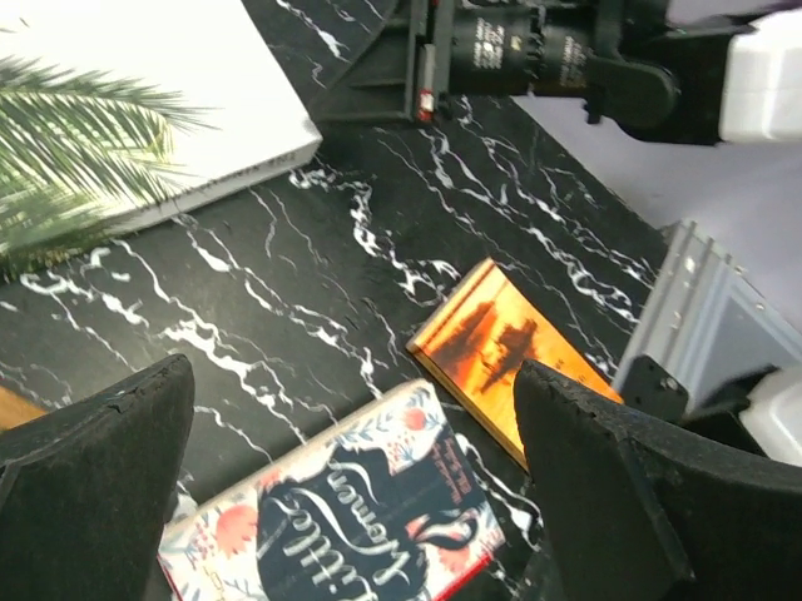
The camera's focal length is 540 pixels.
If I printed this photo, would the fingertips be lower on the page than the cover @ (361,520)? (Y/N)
N

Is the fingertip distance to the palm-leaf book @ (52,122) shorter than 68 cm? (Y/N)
Y

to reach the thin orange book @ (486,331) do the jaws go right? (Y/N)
Y

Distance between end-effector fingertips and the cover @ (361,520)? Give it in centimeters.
22.5

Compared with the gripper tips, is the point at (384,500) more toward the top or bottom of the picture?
bottom

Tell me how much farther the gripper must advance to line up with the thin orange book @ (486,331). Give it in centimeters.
18.6

